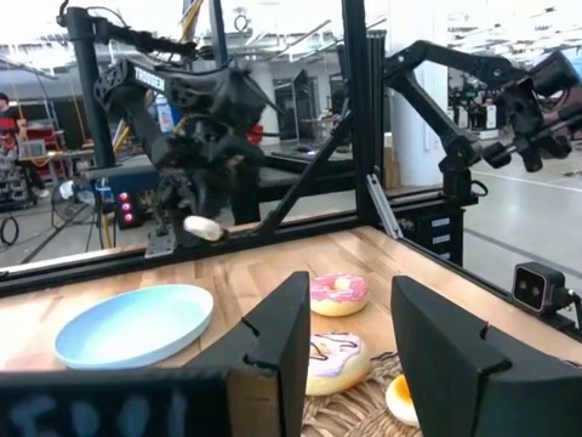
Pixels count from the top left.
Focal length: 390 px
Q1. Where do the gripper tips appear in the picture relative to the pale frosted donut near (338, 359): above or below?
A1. Above

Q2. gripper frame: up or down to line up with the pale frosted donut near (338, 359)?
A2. Down

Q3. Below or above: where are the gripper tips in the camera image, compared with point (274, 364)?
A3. Above

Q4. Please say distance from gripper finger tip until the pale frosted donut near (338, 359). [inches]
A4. Around 10.2 inches

